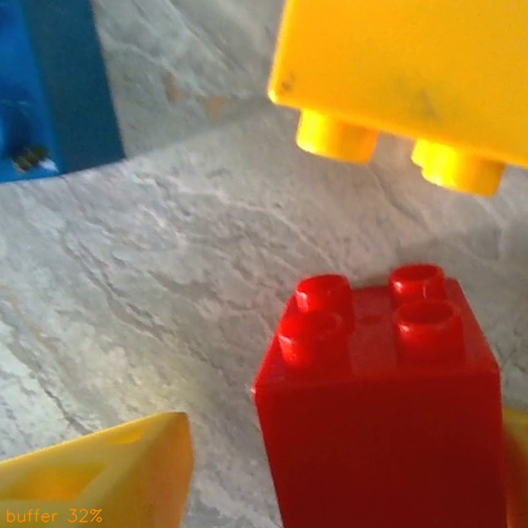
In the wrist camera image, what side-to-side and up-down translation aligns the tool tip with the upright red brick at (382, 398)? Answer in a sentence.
Adjust 0.6 cm to the right and 2.9 cm up.
